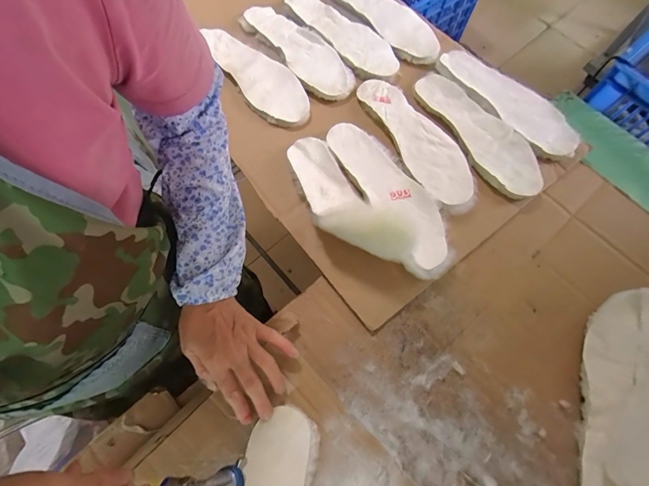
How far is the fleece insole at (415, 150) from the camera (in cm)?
54.6
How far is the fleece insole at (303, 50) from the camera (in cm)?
61.2
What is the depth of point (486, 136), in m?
0.55
